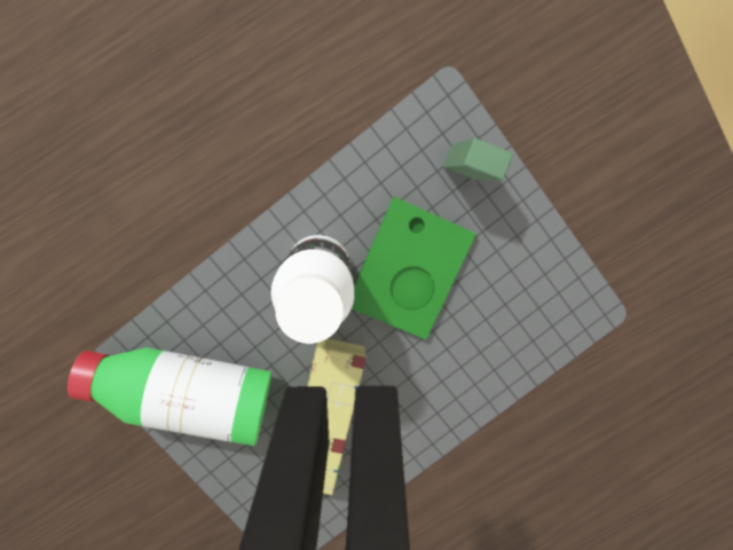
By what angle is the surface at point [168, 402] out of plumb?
~82°
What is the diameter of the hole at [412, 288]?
~3.0 centimetres
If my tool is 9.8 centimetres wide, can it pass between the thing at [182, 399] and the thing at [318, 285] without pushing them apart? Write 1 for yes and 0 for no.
0
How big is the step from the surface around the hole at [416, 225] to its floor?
~0.7 centimetres
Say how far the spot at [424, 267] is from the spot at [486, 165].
~8.6 centimetres
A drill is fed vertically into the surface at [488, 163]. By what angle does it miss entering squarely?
~0°
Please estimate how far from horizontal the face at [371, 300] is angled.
~0°
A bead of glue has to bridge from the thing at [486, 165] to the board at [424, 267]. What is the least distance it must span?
~3.0 centimetres
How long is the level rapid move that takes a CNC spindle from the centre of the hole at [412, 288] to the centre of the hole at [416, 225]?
~4.2 centimetres
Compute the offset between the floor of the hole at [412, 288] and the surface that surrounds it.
~0.4 centimetres
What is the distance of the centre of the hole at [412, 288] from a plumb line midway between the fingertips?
~4.9 centimetres
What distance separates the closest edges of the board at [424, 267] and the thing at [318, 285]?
~0.5 centimetres
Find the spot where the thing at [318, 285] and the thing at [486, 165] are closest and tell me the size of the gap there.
~8.4 centimetres
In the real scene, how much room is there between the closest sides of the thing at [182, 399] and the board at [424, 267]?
~6.5 centimetres
